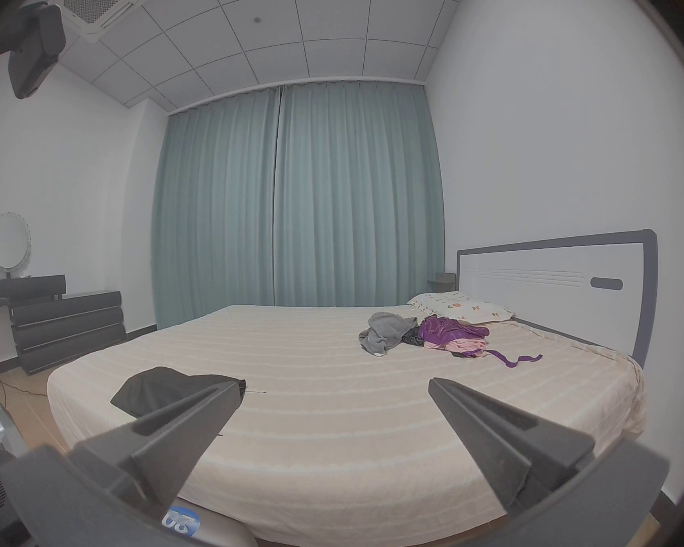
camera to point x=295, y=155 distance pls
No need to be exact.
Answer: 1.9 metres
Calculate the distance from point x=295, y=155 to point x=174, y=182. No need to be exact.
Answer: 1.5 metres
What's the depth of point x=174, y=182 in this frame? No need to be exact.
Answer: 1.9 metres
